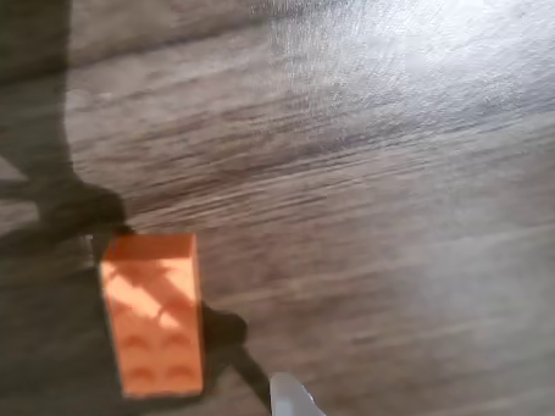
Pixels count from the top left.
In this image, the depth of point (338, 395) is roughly 10.2 centimetres.
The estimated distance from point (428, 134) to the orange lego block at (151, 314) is 5.9 centimetres.
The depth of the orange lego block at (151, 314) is 7.3 centimetres.
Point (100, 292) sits 8.2 centimetres from the camera.
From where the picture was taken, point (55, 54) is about 6.6 centimetres away.
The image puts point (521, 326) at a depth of 10.1 centimetres.
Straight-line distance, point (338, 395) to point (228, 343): 3.1 centimetres.
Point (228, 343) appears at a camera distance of 9.2 centimetres.
